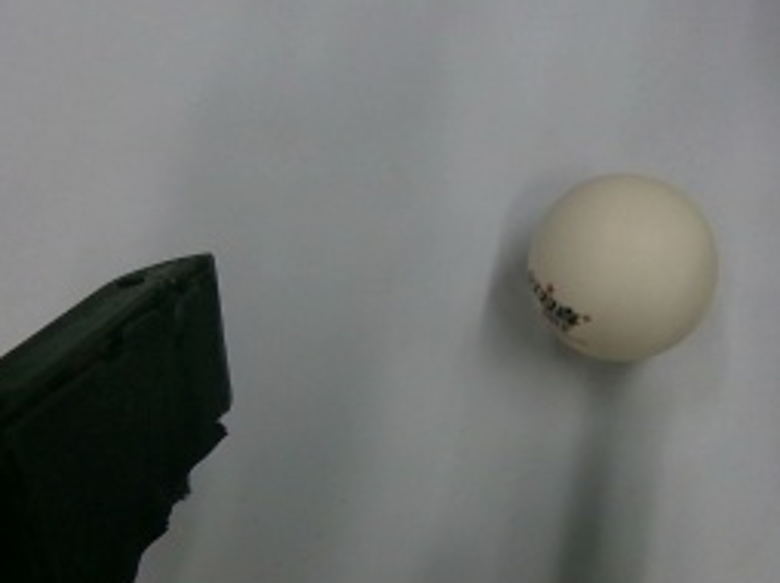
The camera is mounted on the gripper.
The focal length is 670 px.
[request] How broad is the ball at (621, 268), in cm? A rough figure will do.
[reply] 4
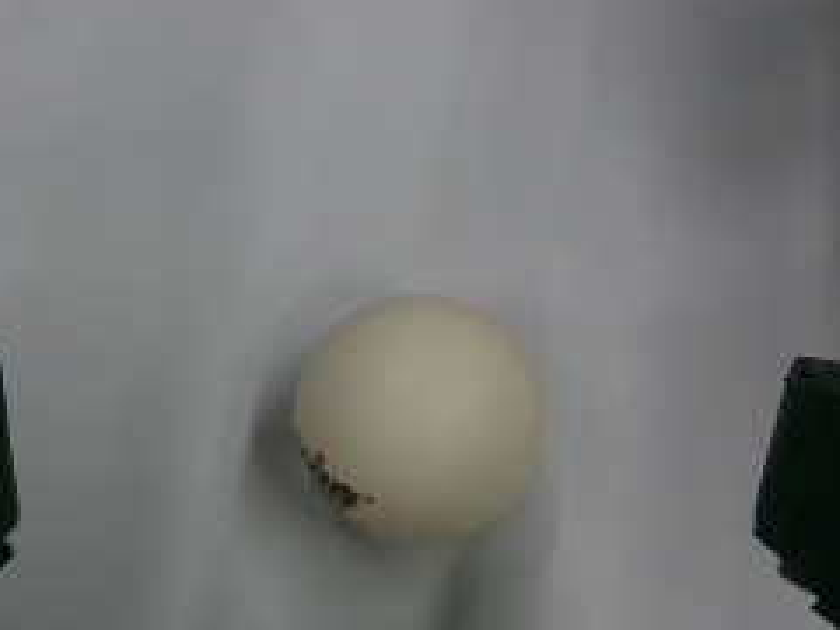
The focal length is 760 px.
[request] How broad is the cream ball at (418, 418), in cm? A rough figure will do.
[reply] 4
